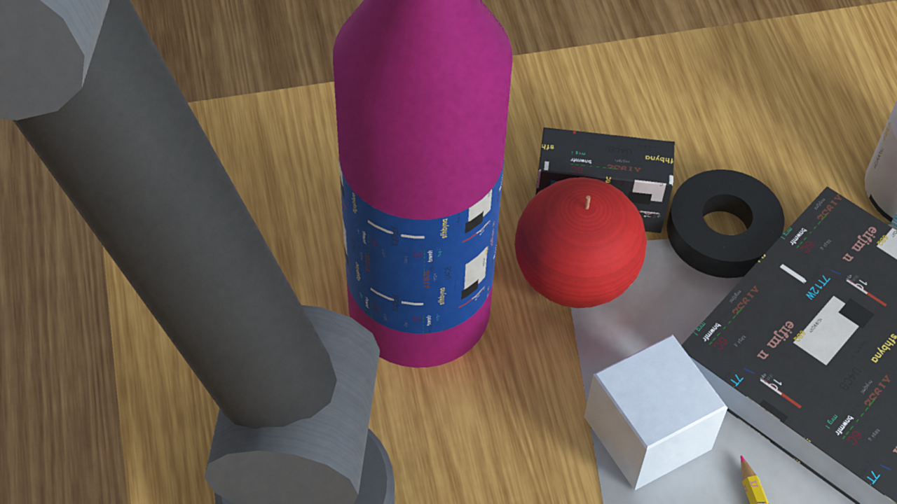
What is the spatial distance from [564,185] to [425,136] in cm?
19.7

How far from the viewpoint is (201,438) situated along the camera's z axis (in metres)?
0.856

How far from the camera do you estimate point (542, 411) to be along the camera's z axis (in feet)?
2.858

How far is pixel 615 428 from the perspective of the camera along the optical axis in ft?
2.716

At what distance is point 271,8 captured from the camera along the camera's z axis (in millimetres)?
2123

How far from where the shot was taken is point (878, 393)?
2.790 ft

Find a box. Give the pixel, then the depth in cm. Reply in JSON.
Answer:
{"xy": [613, 166], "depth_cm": 90.9}

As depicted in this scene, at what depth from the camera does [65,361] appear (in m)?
1.789

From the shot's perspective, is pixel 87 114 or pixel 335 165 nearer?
pixel 87 114

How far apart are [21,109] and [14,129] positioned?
5.148ft

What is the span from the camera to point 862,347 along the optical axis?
0.867m

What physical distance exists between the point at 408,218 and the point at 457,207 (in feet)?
0.086

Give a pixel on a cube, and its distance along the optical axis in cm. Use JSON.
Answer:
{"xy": [654, 411], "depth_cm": 81.1}

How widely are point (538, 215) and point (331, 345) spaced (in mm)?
198

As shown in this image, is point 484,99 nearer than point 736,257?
Yes

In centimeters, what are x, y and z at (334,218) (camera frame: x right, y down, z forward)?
(-7.3, -2.1, 94.6)

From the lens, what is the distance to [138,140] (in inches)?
20.84

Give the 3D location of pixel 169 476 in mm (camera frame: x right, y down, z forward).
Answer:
(-160, 129, 842)

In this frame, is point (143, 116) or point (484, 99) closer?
point (143, 116)
